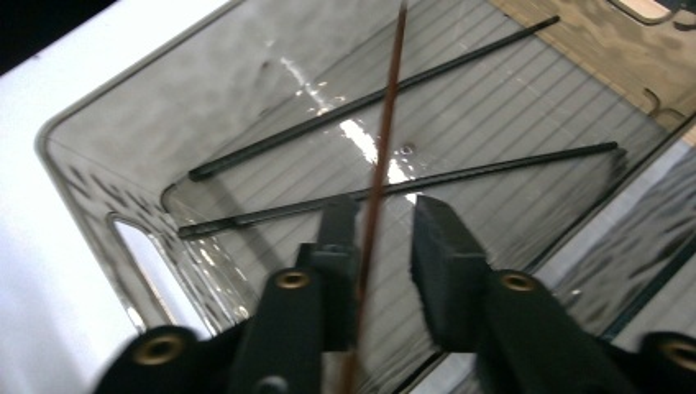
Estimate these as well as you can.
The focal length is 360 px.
Operator: From the camera's viewpoint, is the surface at 544,66 closer in than the surface at 155,23?
Robot: yes
Operator: What is the depth value of the brown chopstick at 383,155?
Robot: 0.198 m
Operator: Pick the nearer of the surface at 166,256 and the surface at 347,304.
Robot: the surface at 347,304
Operator: depth from camera for the surface at 583,296
Robot: 0.165 m
